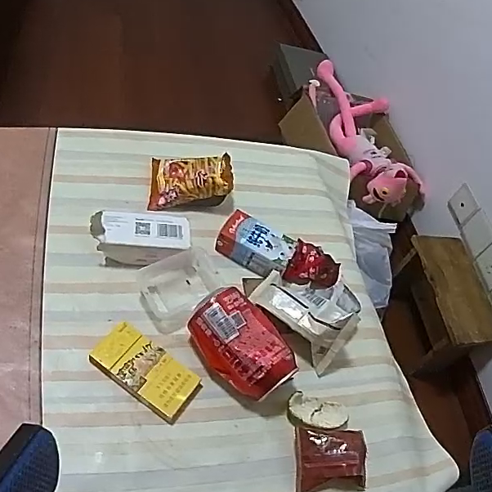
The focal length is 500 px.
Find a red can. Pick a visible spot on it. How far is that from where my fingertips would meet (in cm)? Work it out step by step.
Where the fingertips would meet: pixel (262, 412), depth ≈ 13.1 cm
Red can: pixel (238, 341), depth ≈ 48.2 cm
Forward = object depth − fingertip depth = 48.2 − 13.1 = 35.1 cm
Right of the fingertips ≈ -2.4 cm
Down from the fingertips ≈ 2.2 cm
Total distance = √(forward² + right² + down²) = √(35.1² + (-2.4)² + 2.2²) = 35.3 cm
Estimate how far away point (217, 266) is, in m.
0.596
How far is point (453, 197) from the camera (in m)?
1.196
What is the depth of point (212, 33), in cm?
177.5
